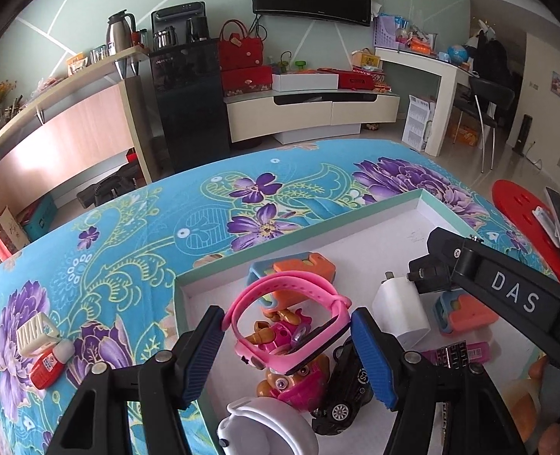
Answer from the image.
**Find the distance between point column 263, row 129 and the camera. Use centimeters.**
124.7

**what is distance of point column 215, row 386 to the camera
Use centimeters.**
13.5

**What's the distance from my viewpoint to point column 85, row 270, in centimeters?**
21.1

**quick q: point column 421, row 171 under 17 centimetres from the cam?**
nope

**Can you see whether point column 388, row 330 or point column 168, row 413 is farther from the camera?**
point column 388, row 330

